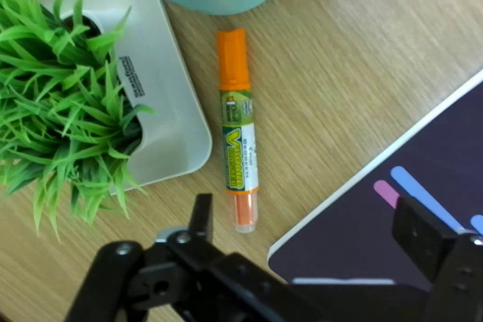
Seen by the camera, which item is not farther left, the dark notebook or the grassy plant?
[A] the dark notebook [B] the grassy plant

A

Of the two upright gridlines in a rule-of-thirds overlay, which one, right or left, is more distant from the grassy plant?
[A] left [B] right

B

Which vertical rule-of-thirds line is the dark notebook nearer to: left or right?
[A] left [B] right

B

